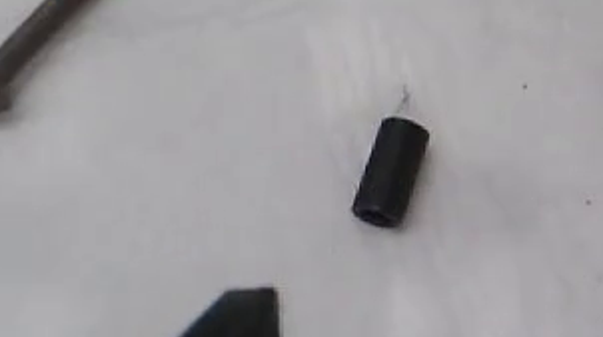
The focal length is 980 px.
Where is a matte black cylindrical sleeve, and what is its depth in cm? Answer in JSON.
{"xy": [382, 202], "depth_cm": 31.5}
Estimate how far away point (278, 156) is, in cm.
32.8
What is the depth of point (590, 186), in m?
0.351
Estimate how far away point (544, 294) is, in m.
0.332
